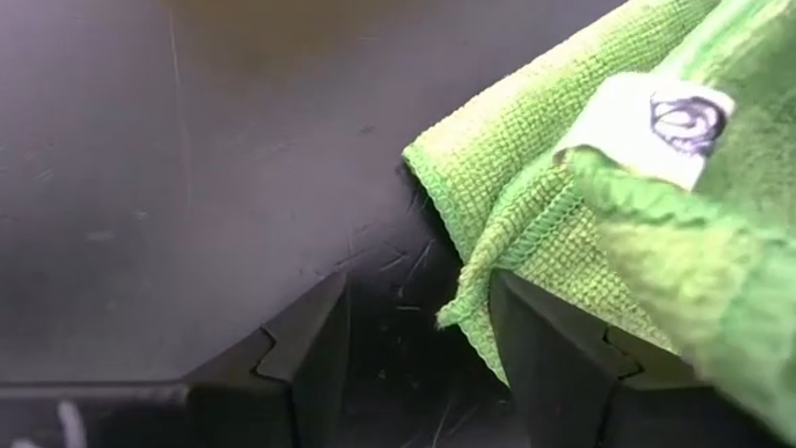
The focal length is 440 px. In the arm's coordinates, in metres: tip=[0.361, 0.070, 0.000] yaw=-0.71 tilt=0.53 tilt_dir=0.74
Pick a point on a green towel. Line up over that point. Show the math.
Green towel: pixel (582, 213)
Going straight down, the gripper lands at: (415, 293)
Error right in the picture ≈ 0.042 m
Error up in the picture ≈ 0.020 m
Picture right, in the arm's axes = (cos(yaw), sin(yaw)) = (cos(-0.71), sin(-0.71)) = (0.758, -0.652)
Picture up, in the arm's axes = (-sin(yaw), cos(yaw)) = (0.652, 0.758)
Move = error right × picture right + error up × picture up = 0.042 × (0.758, -0.652) + 0.020 × (0.652, 0.758) = (0.045, -0.012) m
Target = tip + move = (0.361, 0.070) + (0.045, -0.012) = (0.406, 0.058) m
Distance to move = √(0.045² + (-0.012)²) = 0.047 m
Lined up already (within 0.02 m)? 0.047 ≥ 0.02, so no
